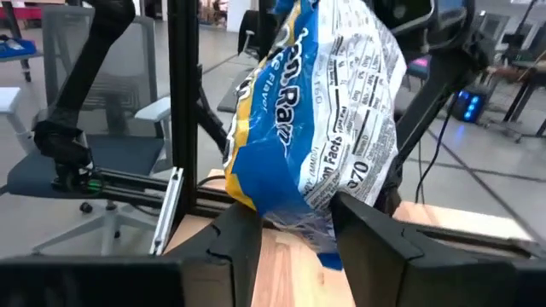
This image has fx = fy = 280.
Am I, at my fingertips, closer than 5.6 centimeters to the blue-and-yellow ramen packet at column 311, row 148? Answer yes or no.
yes
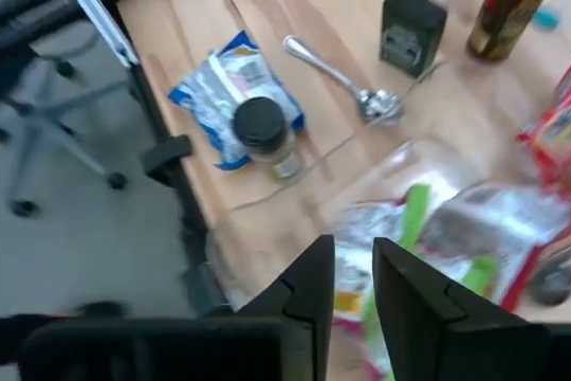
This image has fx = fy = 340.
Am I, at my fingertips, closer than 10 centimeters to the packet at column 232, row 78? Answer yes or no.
no
